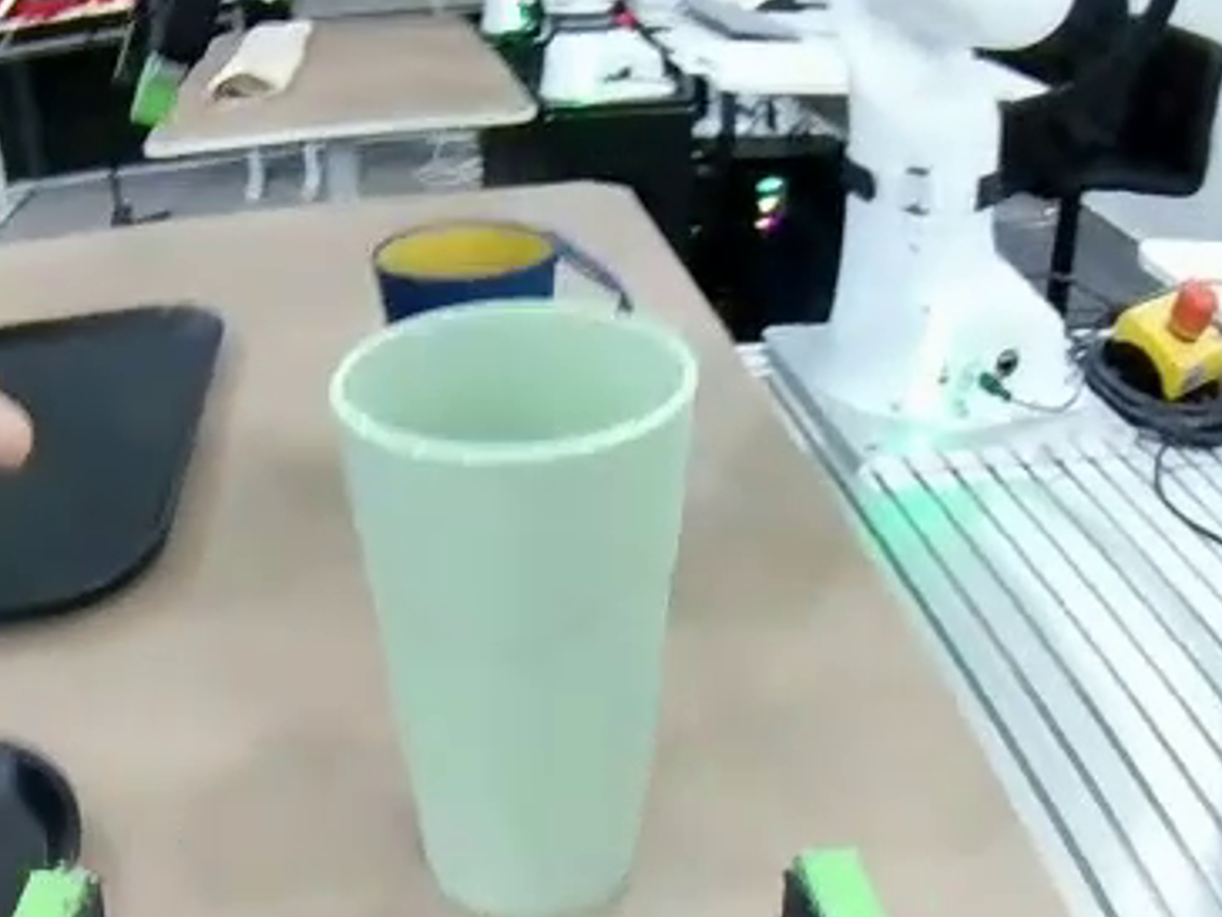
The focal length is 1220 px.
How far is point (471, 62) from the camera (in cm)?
216.4
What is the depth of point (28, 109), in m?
4.644
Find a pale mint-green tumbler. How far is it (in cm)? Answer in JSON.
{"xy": [575, 498], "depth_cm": 26.1}
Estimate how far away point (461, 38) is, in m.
2.421
